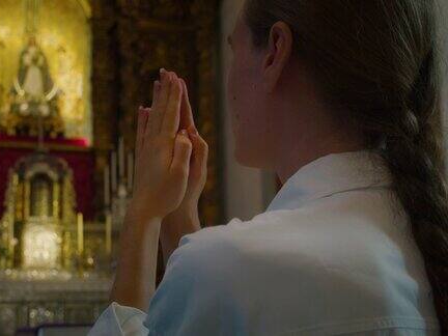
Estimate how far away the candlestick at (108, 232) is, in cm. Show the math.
Edge pixels: (108, 212), (108, 253)
Real size ≈ 38.9 cm
Size in pixels = 253 - 212 = 41 px
Focal length ≈ 650 px
Distance from the camera = focal length * real size / size in pixels = 650 * 38.9 / 41 = 616.7 cm
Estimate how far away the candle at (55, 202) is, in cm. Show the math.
Edge pixels: (55, 180), (55, 219)
Real size ≈ 36.5 cm
Size in pixels = 219 - 180 = 39 px
Distance from the camera = focal length * real size / size in pixels = 650 * 36.5 / 39 = 608.3 cm
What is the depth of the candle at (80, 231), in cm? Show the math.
Edge pixels: (80, 212), (80, 254)
Real size ≈ 38.5 cm
Size in pixels = 254 - 212 = 42 px
Distance from the camera = focal length * real size / size in pixels = 650 * 38.5 / 42 = 595.8 cm
